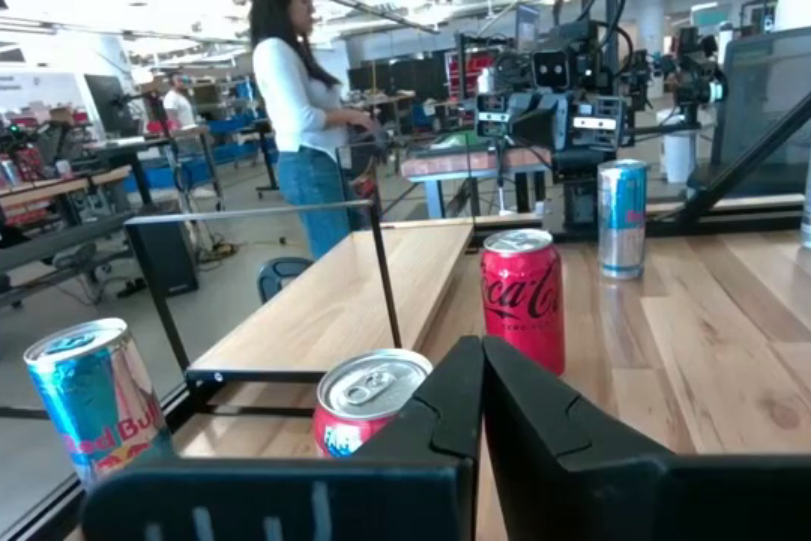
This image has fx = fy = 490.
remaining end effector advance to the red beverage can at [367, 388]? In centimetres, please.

About 9.1 cm.

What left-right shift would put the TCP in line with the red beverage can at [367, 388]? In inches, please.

Probably 1.7 in to the left.

